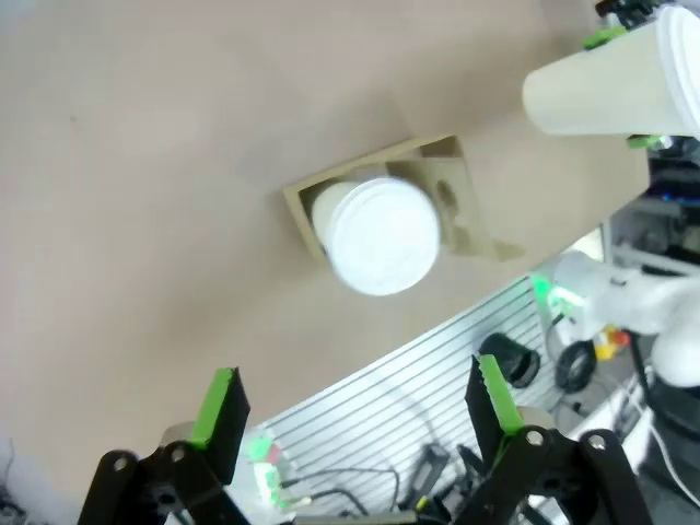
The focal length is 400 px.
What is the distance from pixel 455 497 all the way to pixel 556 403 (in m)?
0.370

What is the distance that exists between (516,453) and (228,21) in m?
0.466

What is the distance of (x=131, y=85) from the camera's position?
35.3 centimetres

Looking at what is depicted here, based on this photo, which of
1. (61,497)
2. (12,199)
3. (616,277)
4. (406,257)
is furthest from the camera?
(616,277)

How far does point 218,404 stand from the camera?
112 millimetres

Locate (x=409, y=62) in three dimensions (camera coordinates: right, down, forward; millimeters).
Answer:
(75, -257, 448)

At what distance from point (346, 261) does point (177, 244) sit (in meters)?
0.224

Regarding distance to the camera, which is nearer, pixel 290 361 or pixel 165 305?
pixel 165 305

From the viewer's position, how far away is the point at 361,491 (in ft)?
2.424

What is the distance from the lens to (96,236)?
0.374 metres

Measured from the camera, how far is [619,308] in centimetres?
66.2

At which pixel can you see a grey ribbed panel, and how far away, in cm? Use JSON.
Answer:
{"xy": [436, 372], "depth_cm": 73.8}

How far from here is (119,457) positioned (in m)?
0.085

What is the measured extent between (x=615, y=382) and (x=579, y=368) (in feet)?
0.601

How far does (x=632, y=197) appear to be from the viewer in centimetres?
64.7

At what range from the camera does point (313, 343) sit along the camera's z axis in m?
0.484

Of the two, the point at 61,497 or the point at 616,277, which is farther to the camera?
the point at 616,277

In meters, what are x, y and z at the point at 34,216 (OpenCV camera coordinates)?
(-0.353, -0.059, 0.342)
